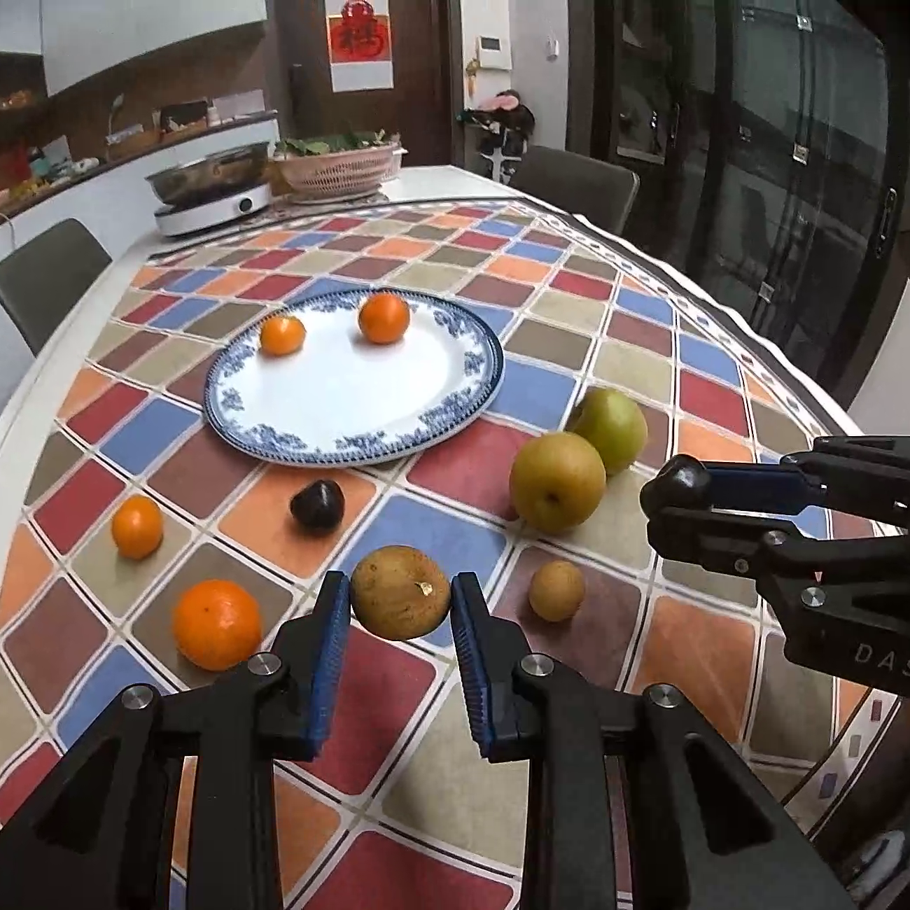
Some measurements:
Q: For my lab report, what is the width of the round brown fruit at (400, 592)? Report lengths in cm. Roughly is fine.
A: About 3 cm.
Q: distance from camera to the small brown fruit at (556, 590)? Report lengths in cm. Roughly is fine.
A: Its depth is about 17 cm.
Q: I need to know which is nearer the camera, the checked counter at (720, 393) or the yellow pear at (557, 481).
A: The yellow pear is the nearer one.
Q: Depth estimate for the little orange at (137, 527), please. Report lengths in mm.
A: Its depth is about 199 mm.
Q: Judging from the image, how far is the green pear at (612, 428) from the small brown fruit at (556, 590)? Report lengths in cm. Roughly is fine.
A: Around 9 cm, point to point.
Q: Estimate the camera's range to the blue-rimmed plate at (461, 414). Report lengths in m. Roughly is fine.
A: Roughly 0.26 m from the viewpoint.
